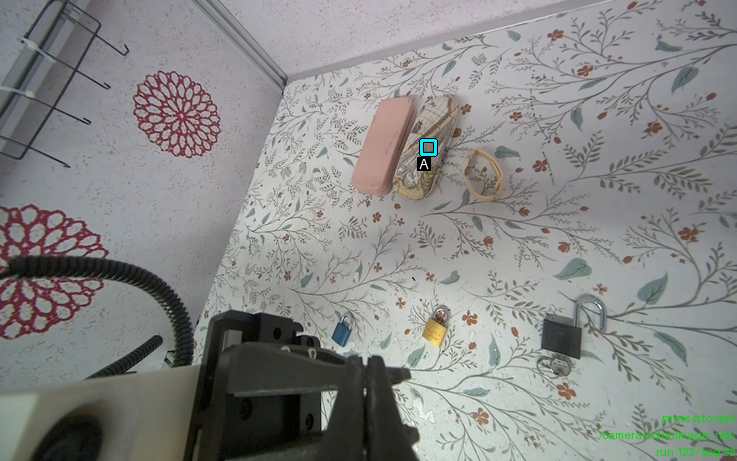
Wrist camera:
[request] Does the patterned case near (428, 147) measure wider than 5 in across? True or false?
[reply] False.
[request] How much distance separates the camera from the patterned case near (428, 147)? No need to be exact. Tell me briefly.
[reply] 15 in, roughly.
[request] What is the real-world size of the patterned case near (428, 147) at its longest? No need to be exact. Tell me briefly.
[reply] About 7 in.
